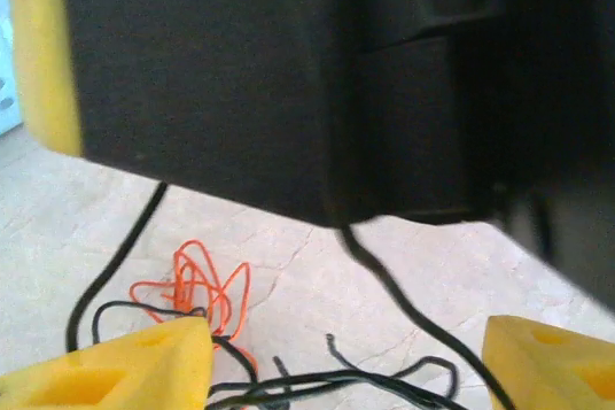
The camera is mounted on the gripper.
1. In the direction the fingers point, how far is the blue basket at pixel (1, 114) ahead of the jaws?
~16.4 cm
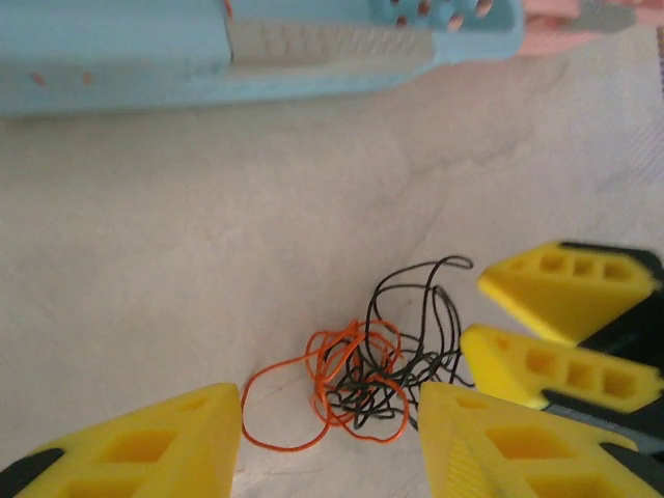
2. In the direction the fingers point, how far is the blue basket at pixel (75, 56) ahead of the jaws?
~2.6 cm
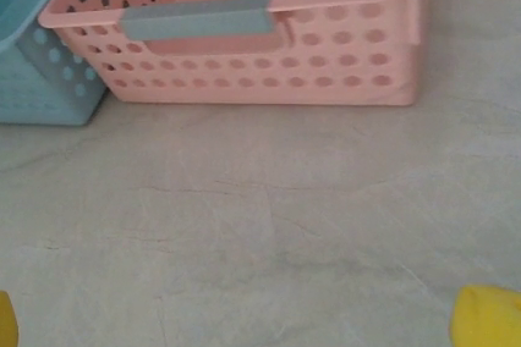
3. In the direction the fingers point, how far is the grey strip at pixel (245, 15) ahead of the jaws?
~14.1 cm
